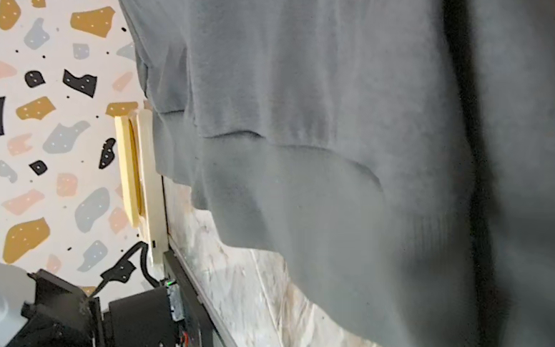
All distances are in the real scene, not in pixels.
The segment joining the spot at <124, 345> and the spot at <494, 258> has a length of 45 centimeters.
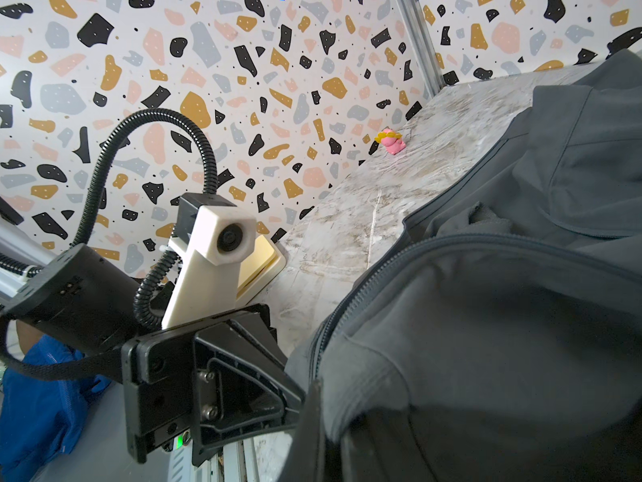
The segment joining the spot at <165, 360> and the spot at <615, 167> has a length of 38 centimeters.
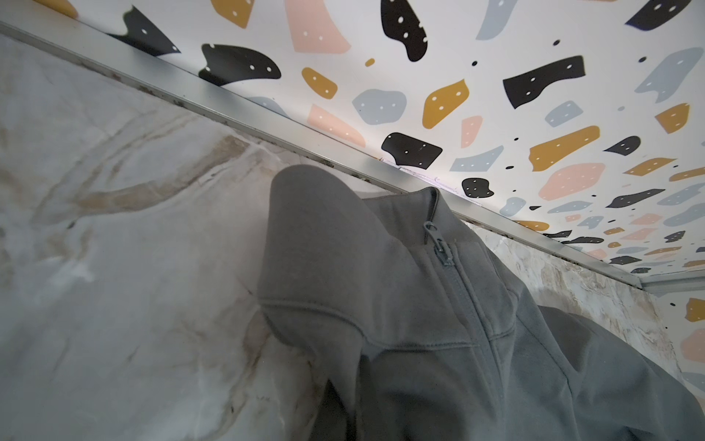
The segment joining the spot at <481, 204> and the spot at <183, 52> has a length of 31 centimeters.
